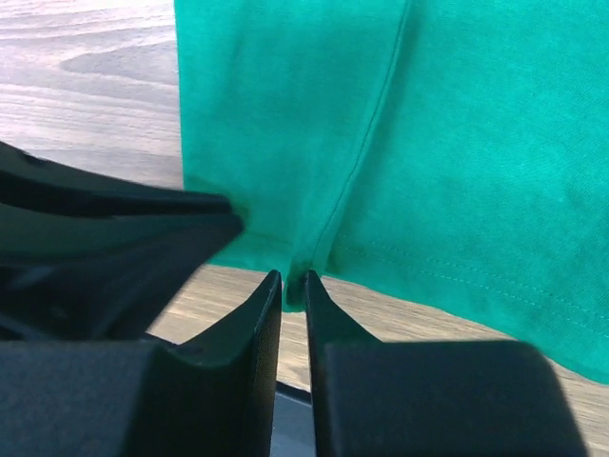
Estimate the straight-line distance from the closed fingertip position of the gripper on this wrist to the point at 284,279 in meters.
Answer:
0.03

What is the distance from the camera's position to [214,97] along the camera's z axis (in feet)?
0.54

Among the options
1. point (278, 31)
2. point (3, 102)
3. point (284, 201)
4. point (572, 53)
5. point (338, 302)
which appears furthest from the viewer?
point (3, 102)

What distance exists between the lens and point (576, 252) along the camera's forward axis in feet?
0.43

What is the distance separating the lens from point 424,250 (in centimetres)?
15.5

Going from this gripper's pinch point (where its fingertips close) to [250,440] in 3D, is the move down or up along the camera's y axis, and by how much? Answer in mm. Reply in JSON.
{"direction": "down", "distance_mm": 21}

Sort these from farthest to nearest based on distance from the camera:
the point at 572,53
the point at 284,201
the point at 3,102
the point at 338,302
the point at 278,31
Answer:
1. the point at 3,102
2. the point at 338,302
3. the point at 284,201
4. the point at 278,31
5. the point at 572,53

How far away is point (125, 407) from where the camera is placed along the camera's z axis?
32 mm

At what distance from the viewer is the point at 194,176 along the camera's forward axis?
0.18m

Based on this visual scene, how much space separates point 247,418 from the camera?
6.8 centimetres

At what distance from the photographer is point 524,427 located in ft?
0.10

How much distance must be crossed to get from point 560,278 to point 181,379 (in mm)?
143

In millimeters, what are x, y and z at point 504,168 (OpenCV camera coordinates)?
(70, -22, 132)

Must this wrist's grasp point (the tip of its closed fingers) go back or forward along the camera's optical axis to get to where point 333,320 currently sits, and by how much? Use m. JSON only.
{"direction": "back", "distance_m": 0.054}

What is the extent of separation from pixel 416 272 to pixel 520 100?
0.07 m

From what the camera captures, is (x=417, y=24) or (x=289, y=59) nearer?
(x=417, y=24)

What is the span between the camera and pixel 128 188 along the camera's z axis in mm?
140

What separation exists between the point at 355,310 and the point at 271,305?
0.09 m

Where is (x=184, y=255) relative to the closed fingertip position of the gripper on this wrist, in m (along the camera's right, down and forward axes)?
(-0.043, -0.010, 0.001)

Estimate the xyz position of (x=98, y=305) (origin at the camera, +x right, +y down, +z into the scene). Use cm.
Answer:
(-7.3, 2.6, 12.9)

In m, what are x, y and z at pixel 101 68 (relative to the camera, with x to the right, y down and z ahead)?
(-0.105, -0.083, 0.188)

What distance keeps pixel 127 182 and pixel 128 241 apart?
33 mm

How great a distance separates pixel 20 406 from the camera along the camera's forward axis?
31mm

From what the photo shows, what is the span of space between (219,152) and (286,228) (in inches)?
1.88

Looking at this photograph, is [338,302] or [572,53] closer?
[572,53]

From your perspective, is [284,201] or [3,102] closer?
[284,201]

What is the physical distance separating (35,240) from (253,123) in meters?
0.10
